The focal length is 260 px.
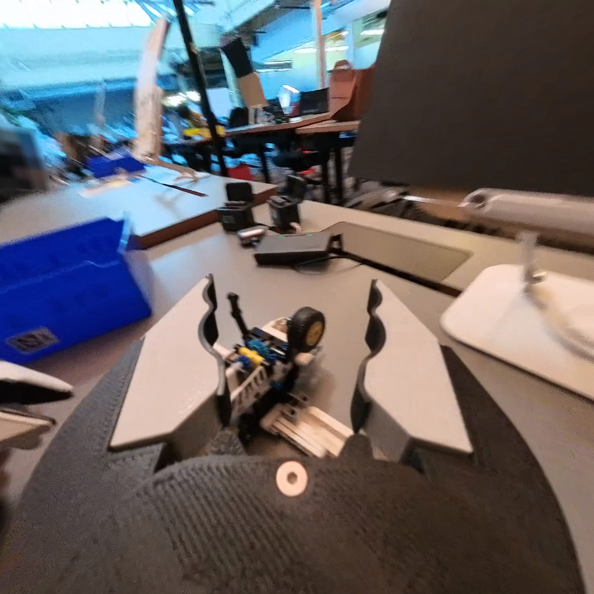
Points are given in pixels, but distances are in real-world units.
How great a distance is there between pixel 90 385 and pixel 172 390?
298 mm

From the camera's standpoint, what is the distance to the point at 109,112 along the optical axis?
4557 mm

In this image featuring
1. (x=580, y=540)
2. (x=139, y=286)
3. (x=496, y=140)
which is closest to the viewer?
(x=580, y=540)

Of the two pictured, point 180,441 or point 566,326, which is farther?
point 566,326

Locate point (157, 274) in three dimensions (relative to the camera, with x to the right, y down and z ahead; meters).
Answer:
(-0.259, -0.041, 0.476)

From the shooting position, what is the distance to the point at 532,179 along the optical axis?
16.8cm

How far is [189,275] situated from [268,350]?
12.00 inches

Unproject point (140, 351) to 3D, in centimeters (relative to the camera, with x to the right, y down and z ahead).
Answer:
(-5.1, 1.8, 8.3)

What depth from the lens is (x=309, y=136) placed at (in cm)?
224.4

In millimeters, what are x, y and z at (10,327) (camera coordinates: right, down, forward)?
(-333, 35, 295)

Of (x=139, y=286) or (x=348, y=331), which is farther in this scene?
(x=139, y=286)

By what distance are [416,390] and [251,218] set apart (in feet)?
1.852

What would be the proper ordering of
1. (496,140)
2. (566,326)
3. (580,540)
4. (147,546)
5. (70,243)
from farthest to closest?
(70,243)
(566,326)
(496,140)
(580,540)
(147,546)

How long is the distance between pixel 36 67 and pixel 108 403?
23.221 ft

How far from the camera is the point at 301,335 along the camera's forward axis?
0.551 ft

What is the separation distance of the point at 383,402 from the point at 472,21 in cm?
26.8

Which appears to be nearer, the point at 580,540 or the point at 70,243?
the point at 580,540

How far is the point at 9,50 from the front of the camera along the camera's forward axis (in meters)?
4.035

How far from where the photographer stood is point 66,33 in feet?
14.142

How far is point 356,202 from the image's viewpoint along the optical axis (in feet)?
8.577

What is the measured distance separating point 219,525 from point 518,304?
0.349 m

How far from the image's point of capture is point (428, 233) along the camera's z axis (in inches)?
17.73

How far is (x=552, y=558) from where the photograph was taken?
4.4 centimetres
